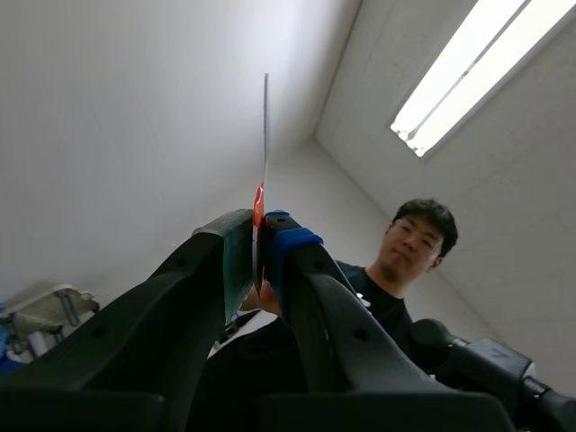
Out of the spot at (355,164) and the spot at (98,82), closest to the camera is the spot at (98,82).
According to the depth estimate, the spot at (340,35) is 173 centimetres from the camera.
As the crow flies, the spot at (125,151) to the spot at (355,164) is 158 centimetres.
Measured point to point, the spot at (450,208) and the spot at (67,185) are 190 centimetres apart.
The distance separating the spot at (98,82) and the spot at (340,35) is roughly 117 centimetres.
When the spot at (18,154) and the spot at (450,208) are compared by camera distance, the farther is the spot at (450,208).
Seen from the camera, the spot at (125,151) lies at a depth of 139 centimetres.
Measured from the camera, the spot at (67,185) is 132 centimetres away.
